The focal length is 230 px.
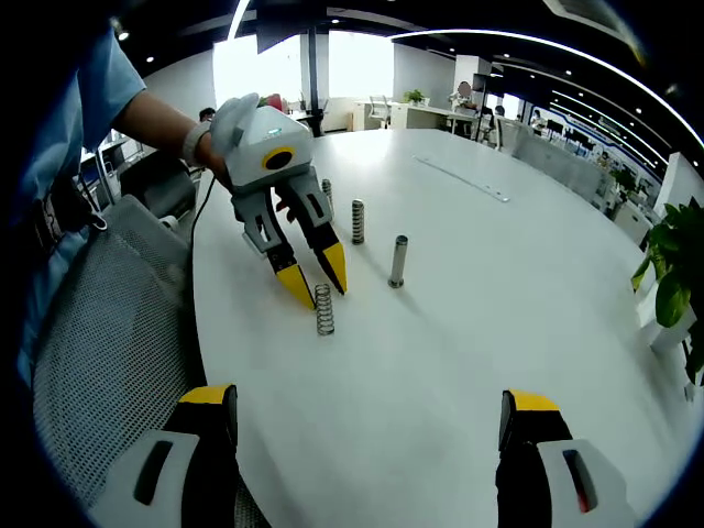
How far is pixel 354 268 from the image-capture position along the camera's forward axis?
0.264m

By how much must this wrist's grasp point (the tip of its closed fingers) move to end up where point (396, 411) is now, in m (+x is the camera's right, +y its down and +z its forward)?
(0.022, 0.038, 0.030)

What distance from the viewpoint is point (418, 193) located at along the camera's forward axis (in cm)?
41.0

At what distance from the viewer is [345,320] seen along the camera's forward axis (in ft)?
0.706

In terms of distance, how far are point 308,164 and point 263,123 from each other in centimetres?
6.3

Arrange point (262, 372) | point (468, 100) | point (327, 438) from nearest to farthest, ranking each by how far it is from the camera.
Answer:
point (327, 438), point (262, 372), point (468, 100)

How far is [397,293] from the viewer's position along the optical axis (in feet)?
0.785

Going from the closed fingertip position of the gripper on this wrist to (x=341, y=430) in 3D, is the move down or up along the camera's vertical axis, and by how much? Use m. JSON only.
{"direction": "down", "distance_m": 0.049}

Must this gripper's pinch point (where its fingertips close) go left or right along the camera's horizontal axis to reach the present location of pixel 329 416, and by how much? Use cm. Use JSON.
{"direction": "left", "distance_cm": 2.8}

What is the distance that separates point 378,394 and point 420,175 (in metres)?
0.469

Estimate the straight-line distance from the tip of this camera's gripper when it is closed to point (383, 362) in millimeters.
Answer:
62

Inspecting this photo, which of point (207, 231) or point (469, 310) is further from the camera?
point (207, 231)

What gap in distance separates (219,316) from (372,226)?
23.2cm

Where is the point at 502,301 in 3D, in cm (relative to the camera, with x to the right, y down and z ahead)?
(15.8, 2.5, 22.9)

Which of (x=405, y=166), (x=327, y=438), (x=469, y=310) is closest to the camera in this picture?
(x=327, y=438)

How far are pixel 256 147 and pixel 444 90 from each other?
18.043 feet

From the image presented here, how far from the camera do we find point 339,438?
14.1 cm

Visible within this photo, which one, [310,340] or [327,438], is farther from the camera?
[310,340]

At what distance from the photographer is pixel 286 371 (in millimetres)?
178

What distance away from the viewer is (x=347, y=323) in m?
0.213

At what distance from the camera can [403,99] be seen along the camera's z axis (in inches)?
128.93

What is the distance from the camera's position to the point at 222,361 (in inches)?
7.03

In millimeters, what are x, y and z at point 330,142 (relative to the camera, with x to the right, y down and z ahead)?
(-112, -491, 725)

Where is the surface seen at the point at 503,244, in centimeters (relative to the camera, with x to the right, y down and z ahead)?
(21.4, -5.3, 30.5)

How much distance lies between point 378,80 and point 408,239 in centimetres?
482.7

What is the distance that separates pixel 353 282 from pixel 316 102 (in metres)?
1.024
